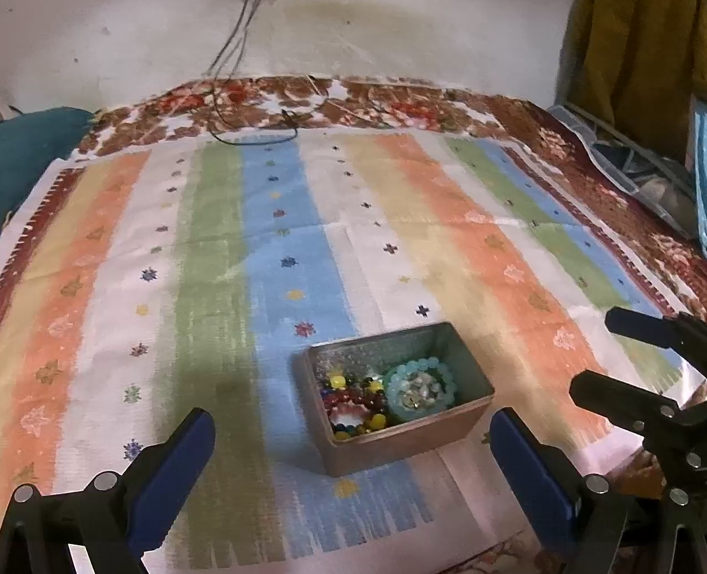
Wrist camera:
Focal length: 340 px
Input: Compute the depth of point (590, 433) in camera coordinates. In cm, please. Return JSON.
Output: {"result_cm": 28.9}
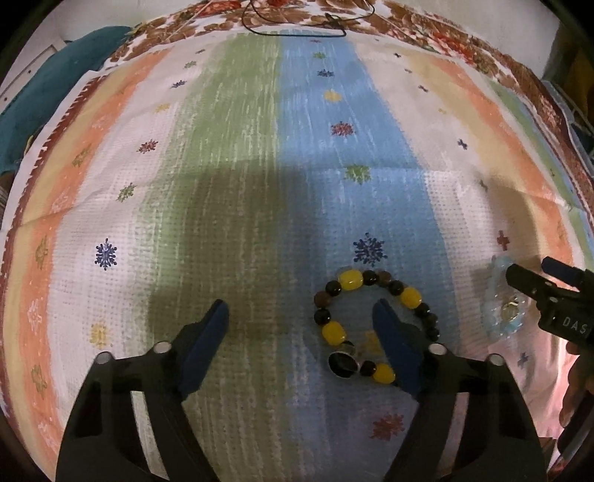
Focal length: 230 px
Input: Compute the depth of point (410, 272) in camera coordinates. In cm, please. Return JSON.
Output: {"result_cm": 13.5}
